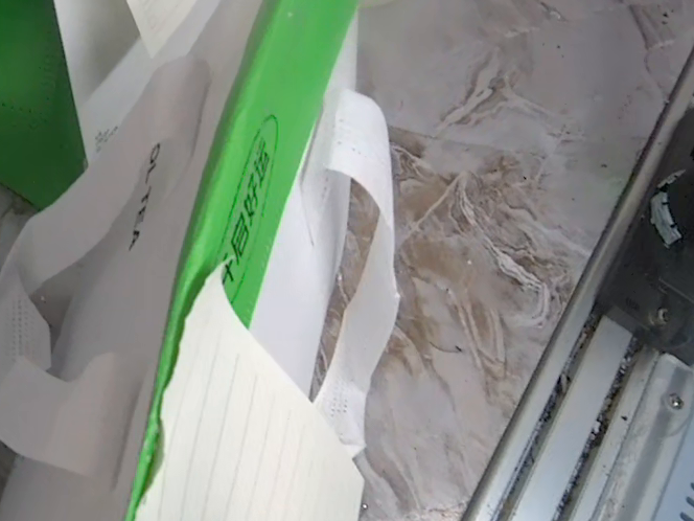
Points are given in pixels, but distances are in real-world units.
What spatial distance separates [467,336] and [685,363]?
148 mm

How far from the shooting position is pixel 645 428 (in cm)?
49.9

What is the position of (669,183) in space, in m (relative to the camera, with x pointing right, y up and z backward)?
(0.207, 0.045, -0.564)

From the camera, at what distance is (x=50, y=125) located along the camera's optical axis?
35.5 cm

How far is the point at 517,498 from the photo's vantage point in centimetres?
44.5

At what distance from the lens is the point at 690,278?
1.812 feet

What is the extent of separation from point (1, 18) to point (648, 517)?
1.457 ft

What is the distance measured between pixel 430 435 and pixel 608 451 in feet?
0.38

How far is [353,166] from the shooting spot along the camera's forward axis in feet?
0.72

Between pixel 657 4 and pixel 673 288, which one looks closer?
pixel 673 288

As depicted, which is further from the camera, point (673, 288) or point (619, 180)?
point (619, 180)

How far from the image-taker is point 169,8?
302mm

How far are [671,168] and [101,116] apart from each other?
0.45 meters

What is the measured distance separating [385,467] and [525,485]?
0.09m

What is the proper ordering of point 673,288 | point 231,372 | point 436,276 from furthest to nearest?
point 673,288 > point 436,276 > point 231,372

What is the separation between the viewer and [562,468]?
0.46 meters

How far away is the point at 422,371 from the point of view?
1.506 ft

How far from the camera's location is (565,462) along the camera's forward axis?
46.7cm

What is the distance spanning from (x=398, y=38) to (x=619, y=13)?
0.21 meters

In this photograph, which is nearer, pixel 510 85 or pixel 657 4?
pixel 510 85

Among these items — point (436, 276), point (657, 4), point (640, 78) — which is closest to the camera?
point (436, 276)

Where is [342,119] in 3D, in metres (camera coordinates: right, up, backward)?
(-0.004, 0.038, -0.216)

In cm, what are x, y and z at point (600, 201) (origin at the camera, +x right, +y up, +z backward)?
(17.0, 3.6, -57.9)
